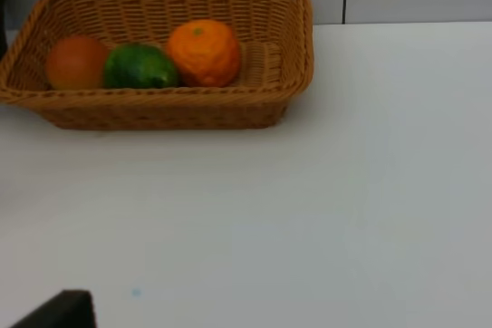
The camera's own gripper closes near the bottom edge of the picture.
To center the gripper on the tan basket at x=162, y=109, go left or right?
Left

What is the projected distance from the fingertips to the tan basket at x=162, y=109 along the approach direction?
396 mm

